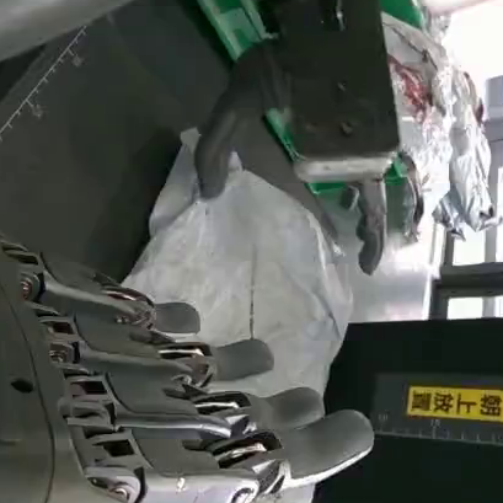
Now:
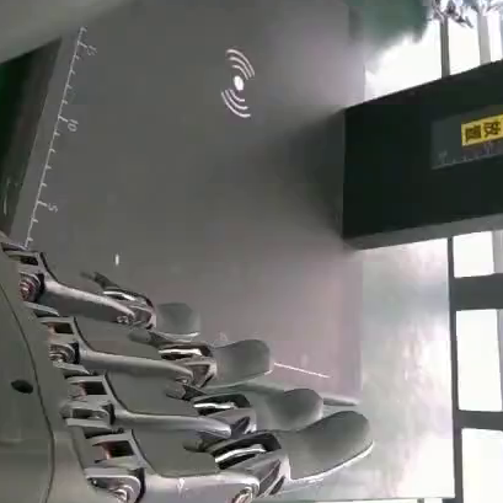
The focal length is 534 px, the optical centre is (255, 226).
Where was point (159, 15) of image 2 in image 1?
[54, 216]
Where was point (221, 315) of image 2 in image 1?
out of view
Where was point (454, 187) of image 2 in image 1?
[388, 467]
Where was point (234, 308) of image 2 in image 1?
out of view
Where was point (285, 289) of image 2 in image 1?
out of view
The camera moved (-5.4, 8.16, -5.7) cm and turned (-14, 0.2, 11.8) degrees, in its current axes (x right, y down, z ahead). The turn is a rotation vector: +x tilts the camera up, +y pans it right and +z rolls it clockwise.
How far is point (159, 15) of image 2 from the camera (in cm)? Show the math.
In image 1: (54, 216)
Lens distortion: small
With the camera's turn undone = (54, 216) rotated by (14, -0.2, -11.8) degrees = (35, 127)
Shift in x = 35 − 159 = -124 px
Pixels from centre = 35 − 255 = -220 px
Depth = (focal length × move right − pixels from centre × move ahead) ÷ shift = (534 × (-5.4) − (-220) × (-5.7)) ÷ (-124) = (-2883.6 − 1254) ÷ (-124) = -4137.6 ÷ (-124) = 33.4 cm
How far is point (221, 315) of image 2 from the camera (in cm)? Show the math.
In image 1: out of view, so can't triangulate
Estimated depth ≈ 33.8 cm
